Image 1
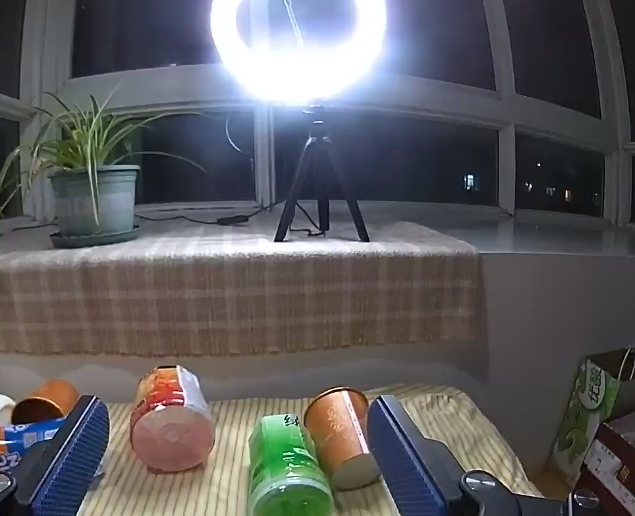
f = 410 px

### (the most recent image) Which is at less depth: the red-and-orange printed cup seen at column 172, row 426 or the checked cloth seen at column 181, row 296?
red-and-orange printed cup

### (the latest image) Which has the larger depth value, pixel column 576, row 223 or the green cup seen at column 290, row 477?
pixel column 576, row 223

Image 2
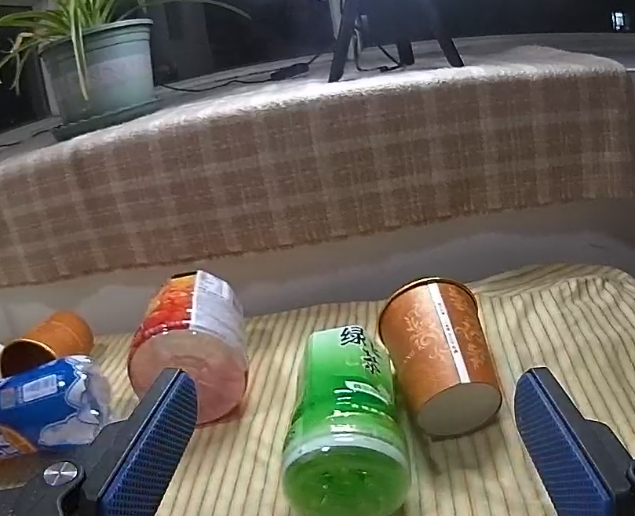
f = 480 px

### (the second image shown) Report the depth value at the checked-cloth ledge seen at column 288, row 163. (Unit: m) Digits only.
0.399

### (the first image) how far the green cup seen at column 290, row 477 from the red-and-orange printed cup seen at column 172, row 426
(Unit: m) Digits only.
0.127

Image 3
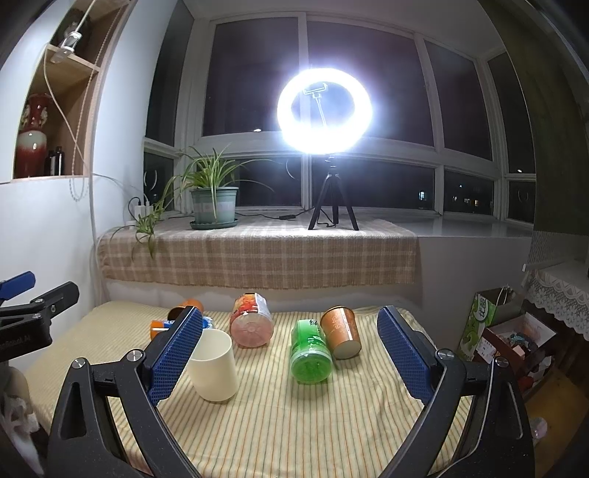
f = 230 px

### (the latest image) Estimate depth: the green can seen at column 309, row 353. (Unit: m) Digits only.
0.295

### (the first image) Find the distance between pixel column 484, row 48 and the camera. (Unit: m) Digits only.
1.288

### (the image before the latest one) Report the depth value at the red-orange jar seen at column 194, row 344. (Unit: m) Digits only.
0.294

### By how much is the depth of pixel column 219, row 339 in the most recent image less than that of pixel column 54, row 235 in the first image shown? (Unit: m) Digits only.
0.239

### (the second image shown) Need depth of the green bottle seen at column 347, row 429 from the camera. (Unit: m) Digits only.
0.212

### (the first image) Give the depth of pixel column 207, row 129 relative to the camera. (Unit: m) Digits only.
1.152

